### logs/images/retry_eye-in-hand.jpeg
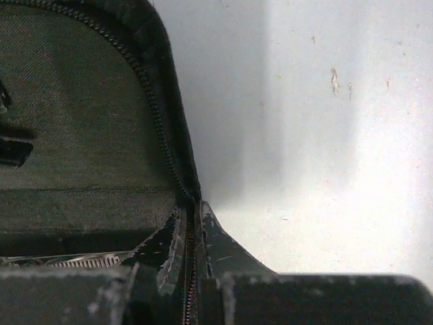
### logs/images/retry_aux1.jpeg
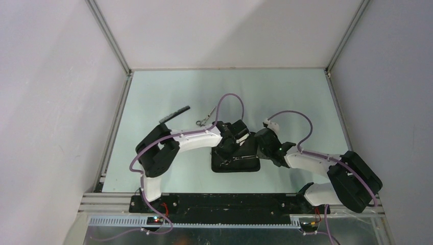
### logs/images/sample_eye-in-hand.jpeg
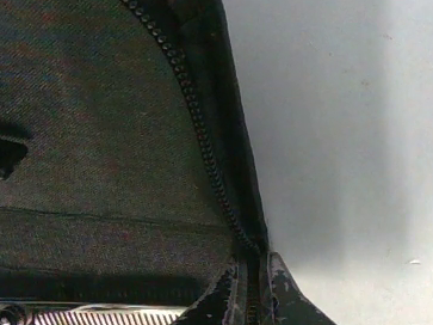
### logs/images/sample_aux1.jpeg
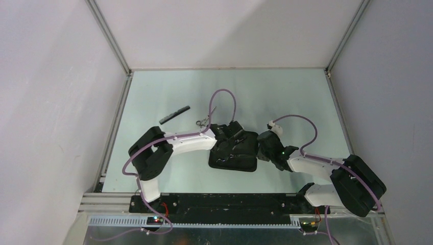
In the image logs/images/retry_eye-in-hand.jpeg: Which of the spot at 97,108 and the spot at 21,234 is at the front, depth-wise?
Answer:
The spot at 97,108 is nearer the lens.
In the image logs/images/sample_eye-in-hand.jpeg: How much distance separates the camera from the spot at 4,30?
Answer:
It's about 154 mm away.
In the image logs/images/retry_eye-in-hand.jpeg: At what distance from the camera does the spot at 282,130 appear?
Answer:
That's 139 mm.
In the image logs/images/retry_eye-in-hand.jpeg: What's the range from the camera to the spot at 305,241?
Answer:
Its depth is about 147 mm.
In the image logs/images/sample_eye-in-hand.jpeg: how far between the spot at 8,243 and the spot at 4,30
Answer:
Roughly 69 mm in a straight line.
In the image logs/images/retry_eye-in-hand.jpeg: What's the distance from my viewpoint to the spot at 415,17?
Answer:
It's about 124 mm away.
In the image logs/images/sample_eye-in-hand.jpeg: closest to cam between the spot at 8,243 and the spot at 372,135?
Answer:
The spot at 372,135 is closer.
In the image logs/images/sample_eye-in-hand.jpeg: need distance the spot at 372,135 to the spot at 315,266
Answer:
Estimated: 40 mm.
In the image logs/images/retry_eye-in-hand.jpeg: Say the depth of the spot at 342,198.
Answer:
Depth: 141 mm.
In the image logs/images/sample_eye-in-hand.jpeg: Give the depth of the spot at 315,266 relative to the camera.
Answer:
144 mm, roughly.
